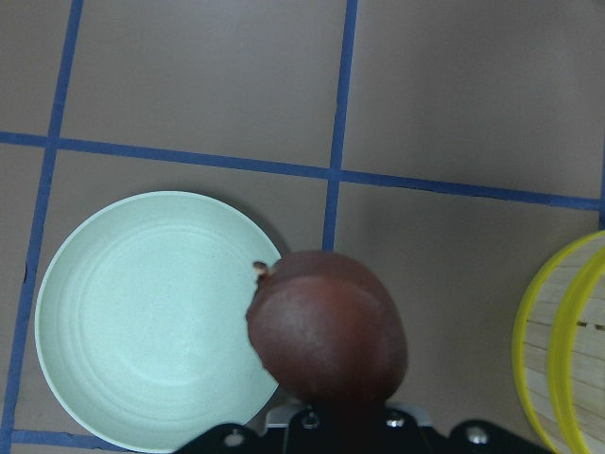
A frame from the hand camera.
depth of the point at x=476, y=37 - 399 millimeters
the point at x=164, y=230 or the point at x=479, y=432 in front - the point at x=479, y=432
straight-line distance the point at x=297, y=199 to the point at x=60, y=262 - 195 millimeters
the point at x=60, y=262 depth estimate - 341 millimeters
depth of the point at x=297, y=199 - 377 millimeters
